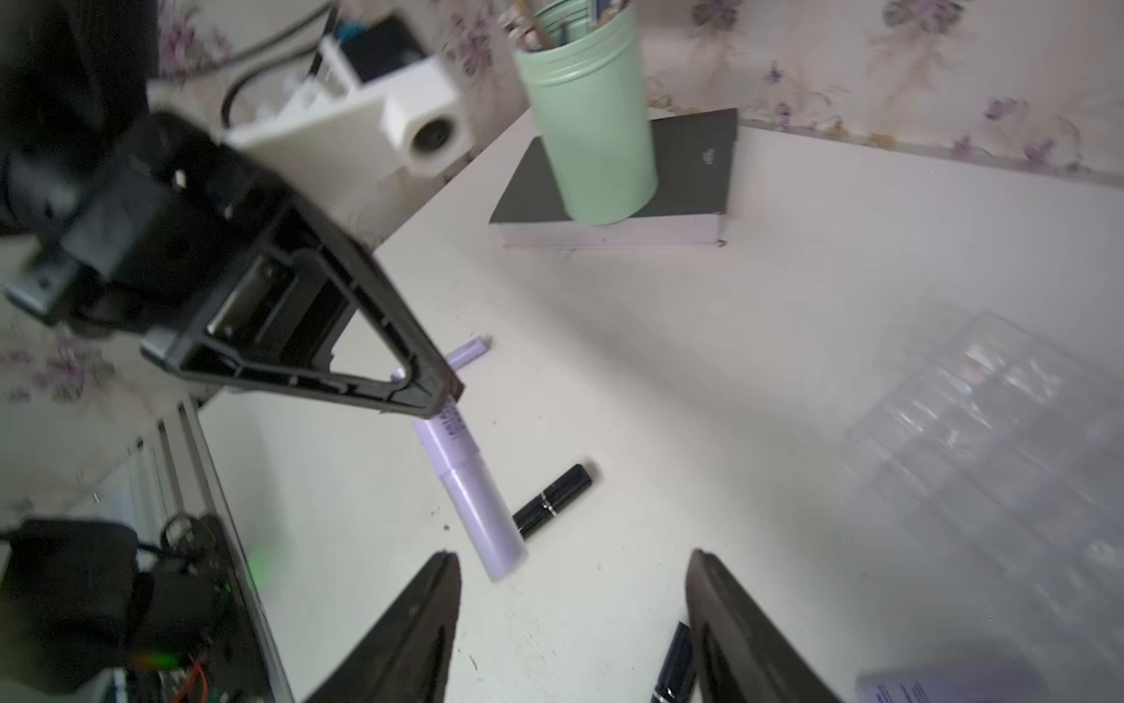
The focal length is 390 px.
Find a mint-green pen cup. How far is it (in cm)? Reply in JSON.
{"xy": [583, 81], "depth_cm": 31.0}
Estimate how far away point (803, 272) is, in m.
0.365
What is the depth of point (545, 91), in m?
0.319
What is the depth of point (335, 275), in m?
0.136
